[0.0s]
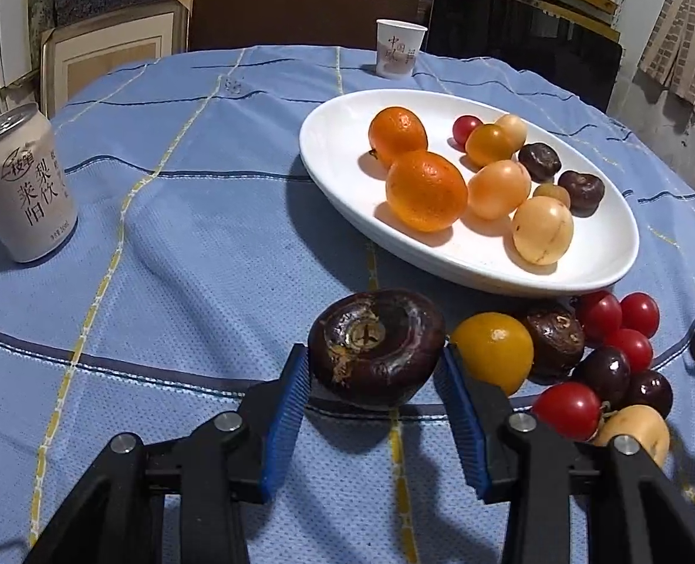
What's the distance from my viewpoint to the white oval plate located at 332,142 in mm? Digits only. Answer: 245
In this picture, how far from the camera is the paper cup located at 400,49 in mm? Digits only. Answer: 413
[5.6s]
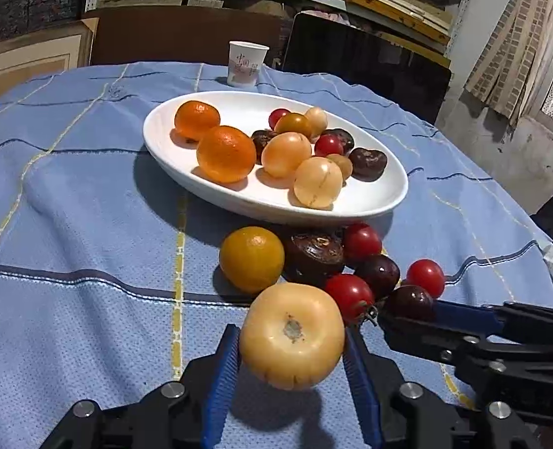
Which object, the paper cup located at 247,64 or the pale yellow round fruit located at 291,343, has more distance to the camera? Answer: paper cup
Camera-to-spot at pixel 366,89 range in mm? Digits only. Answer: 746
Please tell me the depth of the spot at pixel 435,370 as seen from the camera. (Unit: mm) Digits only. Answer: 153
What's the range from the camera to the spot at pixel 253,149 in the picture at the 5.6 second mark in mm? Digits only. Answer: 231
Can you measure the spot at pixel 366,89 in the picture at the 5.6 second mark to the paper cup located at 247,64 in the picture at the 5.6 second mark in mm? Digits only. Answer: 399
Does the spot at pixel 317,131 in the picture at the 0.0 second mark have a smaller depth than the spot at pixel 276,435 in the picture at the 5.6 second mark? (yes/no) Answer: no
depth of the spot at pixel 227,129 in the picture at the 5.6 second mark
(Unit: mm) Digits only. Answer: 222
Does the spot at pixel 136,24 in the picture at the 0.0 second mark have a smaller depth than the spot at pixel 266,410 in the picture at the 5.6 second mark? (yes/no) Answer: no
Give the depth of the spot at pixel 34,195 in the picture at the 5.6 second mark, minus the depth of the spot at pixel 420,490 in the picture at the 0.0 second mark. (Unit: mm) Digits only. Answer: 67
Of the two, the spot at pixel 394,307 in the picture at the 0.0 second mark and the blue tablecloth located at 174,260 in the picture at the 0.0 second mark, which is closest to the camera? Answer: spot at pixel 394,307 in the picture at the 0.0 second mark
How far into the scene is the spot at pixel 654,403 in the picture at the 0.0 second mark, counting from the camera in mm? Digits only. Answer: 114
